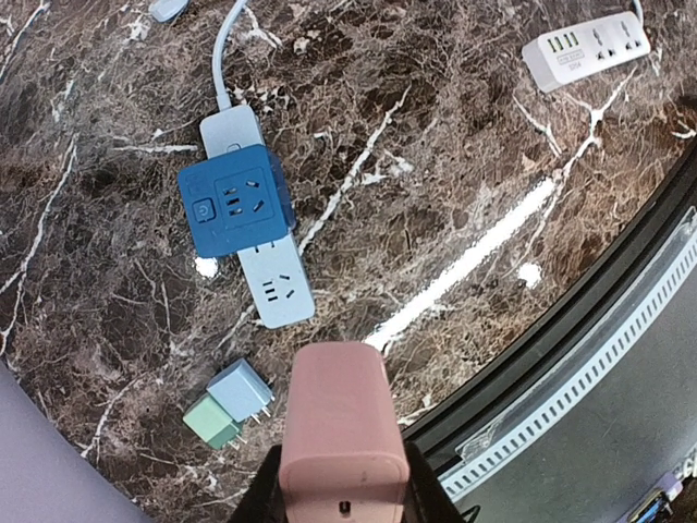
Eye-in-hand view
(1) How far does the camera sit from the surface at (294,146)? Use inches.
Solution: About 11.5 in.
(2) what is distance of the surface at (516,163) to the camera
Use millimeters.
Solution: About 300 mm.
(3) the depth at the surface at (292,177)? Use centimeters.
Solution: About 29.7 cm.
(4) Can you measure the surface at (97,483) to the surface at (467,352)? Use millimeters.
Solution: About 466 mm.
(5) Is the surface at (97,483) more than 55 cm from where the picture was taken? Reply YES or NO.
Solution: NO.
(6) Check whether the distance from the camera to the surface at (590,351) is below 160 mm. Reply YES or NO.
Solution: NO.
